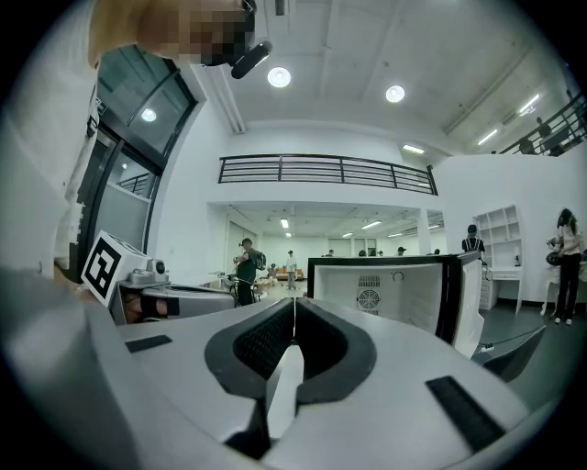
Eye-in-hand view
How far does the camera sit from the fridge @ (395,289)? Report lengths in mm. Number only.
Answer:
473
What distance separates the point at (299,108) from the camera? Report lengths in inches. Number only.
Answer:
115.0
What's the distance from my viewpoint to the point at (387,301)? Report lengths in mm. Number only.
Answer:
477
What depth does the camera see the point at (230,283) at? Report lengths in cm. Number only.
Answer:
362.8
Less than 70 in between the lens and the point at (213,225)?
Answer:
no
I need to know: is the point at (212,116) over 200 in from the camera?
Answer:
no
